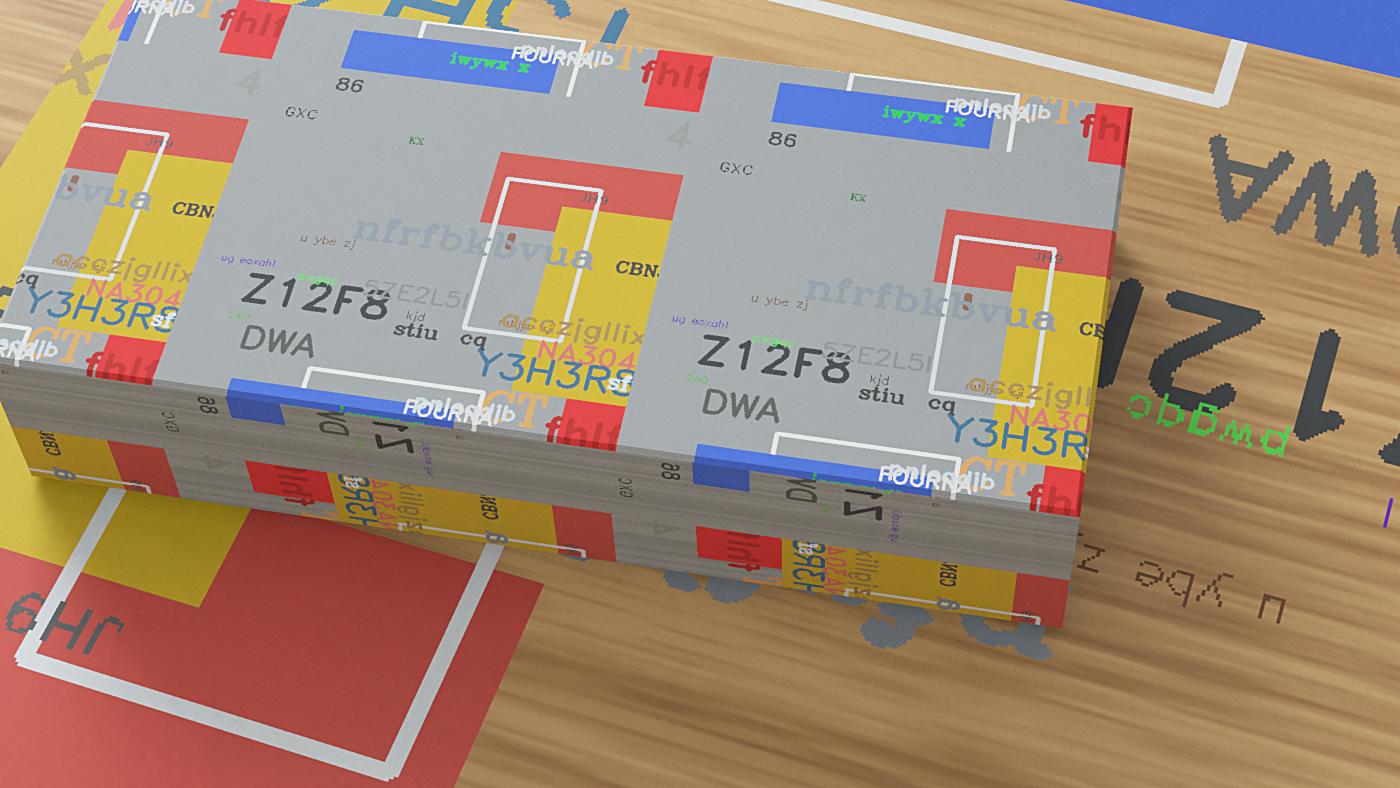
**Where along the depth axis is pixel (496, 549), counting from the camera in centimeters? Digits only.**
45.6

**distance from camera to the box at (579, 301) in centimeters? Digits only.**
44.1

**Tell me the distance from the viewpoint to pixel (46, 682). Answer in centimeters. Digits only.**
44.3

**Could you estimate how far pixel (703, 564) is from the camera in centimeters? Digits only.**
44.8

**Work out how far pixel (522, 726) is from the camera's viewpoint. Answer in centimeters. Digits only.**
43.6

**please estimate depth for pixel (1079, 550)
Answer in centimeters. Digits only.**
45.2

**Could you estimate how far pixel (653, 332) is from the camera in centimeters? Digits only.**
43.7

